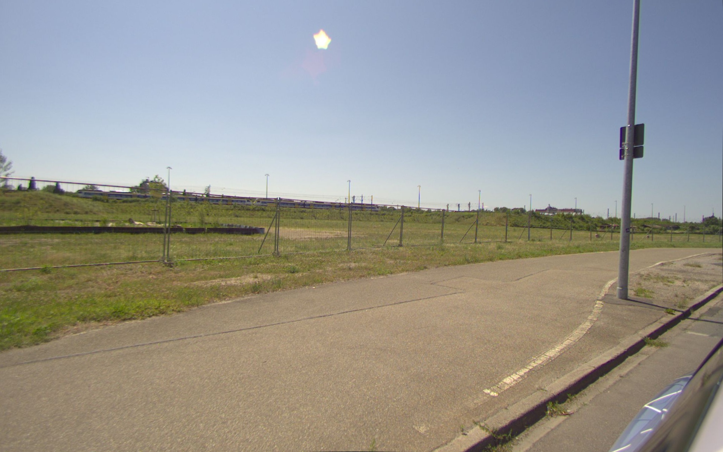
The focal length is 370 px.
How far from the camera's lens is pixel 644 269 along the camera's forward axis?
1342cm

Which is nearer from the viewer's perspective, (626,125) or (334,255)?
(626,125)

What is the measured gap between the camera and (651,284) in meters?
9.42

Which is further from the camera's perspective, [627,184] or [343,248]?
[343,248]

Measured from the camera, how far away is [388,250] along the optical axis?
1502 centimetres

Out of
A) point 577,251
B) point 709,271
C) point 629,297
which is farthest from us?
point 577,251

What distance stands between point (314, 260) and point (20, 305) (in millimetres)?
7037

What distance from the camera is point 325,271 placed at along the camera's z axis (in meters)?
9.05

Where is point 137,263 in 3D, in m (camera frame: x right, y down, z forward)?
(-5.56, 1.02, 9.47)

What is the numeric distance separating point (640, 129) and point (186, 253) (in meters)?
12.3

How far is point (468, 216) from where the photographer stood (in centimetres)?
2130

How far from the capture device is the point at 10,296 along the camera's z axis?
567 centimetres

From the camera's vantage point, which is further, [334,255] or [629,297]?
[334,255]

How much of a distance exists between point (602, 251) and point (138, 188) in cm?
2107

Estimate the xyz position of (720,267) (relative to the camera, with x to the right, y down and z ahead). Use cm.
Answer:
(1465, 179, 1502)

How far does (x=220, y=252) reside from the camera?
1321 cm

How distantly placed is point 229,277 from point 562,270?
30.5 feet

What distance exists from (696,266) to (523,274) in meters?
10.8

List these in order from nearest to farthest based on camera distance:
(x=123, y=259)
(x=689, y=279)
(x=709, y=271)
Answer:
(x=123, y=259)
(x=689, y=279)
(x=709, y=271)

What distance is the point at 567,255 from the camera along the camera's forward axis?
1611 cm

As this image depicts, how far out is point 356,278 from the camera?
8.47 meters

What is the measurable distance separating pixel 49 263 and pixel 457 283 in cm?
1004

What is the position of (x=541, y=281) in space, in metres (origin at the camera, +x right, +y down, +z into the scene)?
(4.42, 1.38, 8.94)
